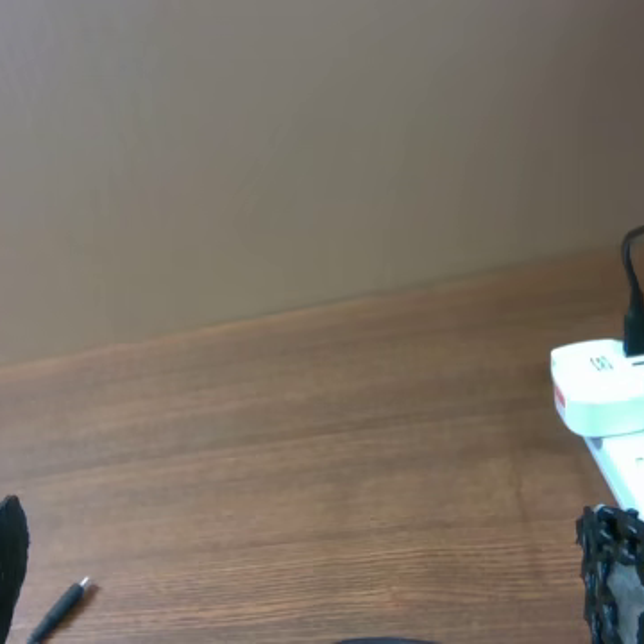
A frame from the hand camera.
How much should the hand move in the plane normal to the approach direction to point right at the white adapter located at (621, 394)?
Right 6.6in and down 3.7in.
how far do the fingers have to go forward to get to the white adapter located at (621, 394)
7.7in.
